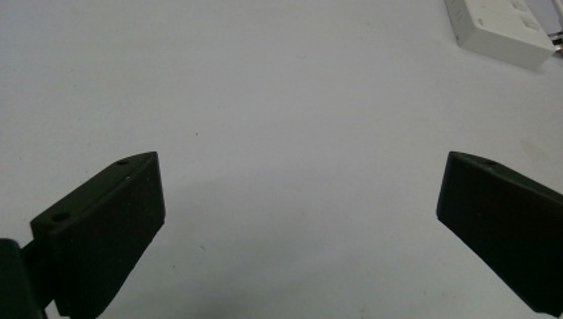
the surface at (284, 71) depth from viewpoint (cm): 21.7
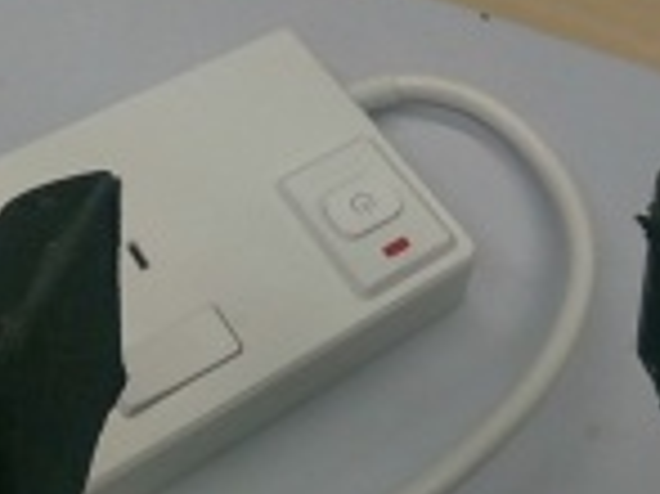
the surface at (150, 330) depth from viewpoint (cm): 21.8
